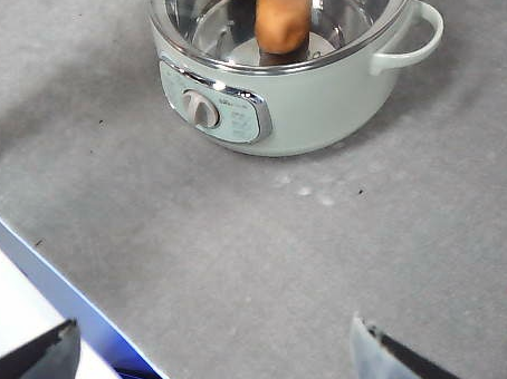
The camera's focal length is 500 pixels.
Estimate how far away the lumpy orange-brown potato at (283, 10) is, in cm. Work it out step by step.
Physical size ≈ 5.1 cm
Edge pixels: (256, 9), (309, 12)
Apparent size = √((309 − 256)² + (12 − 9)²) = 53 px
Depth = focal length × physical size ÷ apparent size = 500 × 5.1 ÷ 53 = 48.1 cm
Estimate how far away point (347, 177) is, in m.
0.501
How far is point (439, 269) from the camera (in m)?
0.449
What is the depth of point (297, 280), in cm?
46.2
